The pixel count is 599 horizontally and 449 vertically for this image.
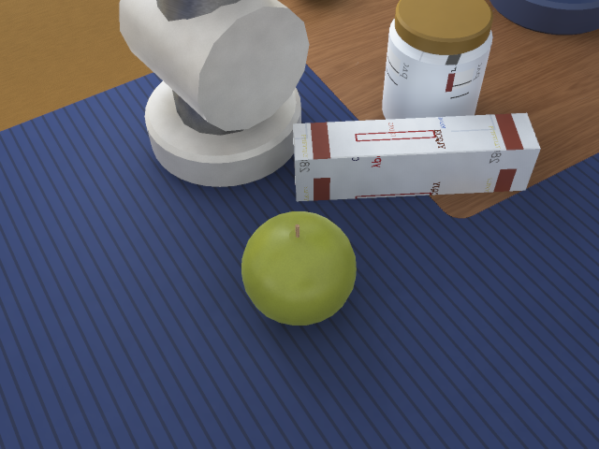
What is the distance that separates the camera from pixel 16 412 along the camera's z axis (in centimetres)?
42.5

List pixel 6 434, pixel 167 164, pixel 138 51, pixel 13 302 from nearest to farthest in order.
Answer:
pixel 6 434 → pixel 13 302 → pixel 138 51 → pixel 167 164

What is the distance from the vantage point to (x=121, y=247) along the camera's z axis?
19.89 inches

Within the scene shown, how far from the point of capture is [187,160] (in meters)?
0.519

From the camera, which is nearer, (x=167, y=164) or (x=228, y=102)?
(x=228, y=102)

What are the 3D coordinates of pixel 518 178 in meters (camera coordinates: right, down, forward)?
(0.170, -0.036, 0.519)

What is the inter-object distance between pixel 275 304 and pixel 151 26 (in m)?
0.216

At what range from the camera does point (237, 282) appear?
48.4cm

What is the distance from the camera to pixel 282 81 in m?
0.501

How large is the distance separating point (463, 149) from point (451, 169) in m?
0.020

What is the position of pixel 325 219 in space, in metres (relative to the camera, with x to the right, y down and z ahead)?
(0.017, -0.003, 0.440)

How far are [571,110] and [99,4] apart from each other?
0.672m

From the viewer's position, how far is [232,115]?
48.8 centimetres

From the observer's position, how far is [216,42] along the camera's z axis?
1.427ft

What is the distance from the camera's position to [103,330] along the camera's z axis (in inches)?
18.14

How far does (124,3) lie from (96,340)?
0.244 metres

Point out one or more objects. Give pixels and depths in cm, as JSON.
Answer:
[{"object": "box", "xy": [414, 156], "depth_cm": 49.5}]

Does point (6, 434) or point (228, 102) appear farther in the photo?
point (228, 102)
